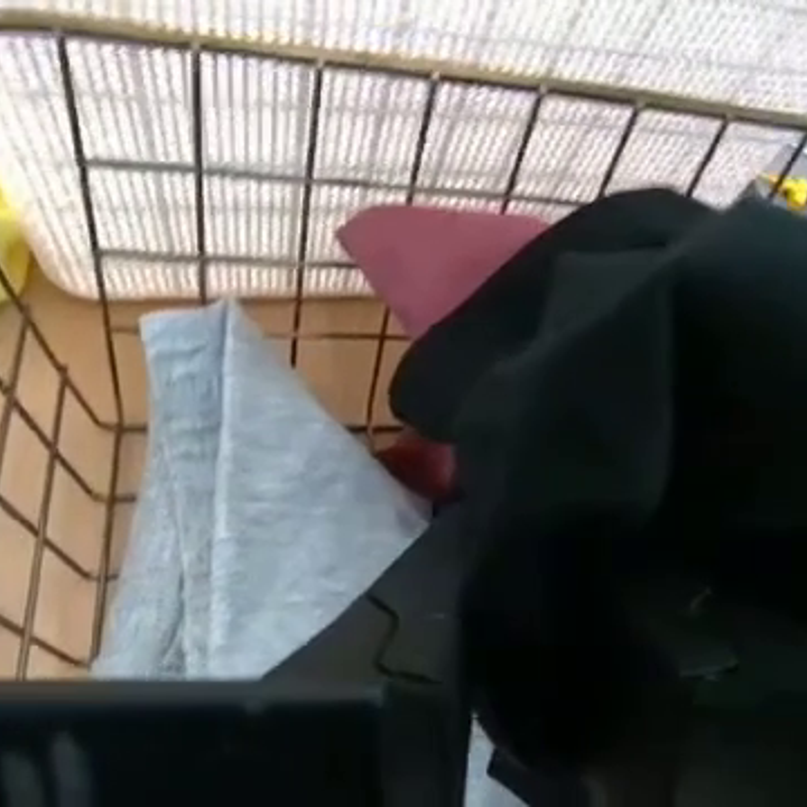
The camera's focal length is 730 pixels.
(1) Should the camera pan left to bring the grey cloth @ x=243, y=527 to the centre of the shot?
Solution: yes
(2) Assuming grippers parked at each side edge of the image and the closer one picks things up, will the left gripper pick up the grey cloth @ x=243, y=527?
Solution: yes
